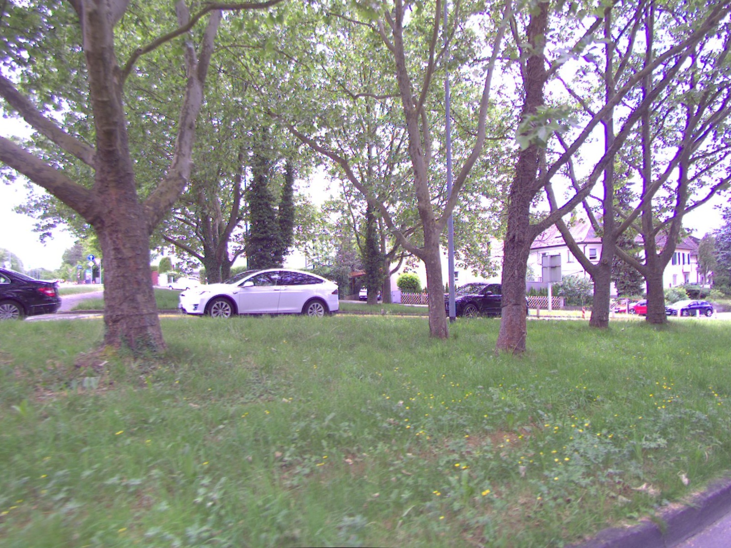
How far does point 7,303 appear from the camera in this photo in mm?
10145

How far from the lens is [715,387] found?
5.78 metres

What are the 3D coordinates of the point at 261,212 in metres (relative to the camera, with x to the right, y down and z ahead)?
(-6.63, -3.77, 28.17)

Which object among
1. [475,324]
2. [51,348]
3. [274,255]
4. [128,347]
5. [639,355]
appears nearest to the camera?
[128,347]

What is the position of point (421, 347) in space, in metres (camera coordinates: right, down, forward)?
(0.96, 1.23, 7.87)

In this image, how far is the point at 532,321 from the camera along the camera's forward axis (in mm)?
14702

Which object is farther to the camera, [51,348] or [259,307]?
[259,307]

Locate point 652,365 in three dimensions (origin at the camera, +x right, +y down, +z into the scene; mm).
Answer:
(4326, 1330, 7034)

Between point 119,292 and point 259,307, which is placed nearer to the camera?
point 119,292

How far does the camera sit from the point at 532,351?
810 centimetres

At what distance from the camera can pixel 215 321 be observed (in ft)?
31.9

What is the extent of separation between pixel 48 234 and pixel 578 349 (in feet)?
70.3

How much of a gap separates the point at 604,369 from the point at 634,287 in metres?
47.5

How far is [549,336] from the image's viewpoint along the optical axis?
10625 millimetres

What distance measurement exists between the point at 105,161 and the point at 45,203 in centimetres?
1619

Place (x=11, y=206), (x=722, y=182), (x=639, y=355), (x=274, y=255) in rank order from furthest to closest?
(x=274, y=255) > (x=11, y=206) > (x=722, y=182) > (x=639, y=355)

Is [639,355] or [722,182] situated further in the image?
[722,182]

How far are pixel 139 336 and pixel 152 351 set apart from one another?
0.88 feet

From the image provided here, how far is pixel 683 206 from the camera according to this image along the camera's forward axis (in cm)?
1584

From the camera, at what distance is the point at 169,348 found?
20.5 ft

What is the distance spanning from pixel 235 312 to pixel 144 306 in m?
6.98

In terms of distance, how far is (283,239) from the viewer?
29275mm

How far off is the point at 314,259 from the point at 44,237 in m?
30.8
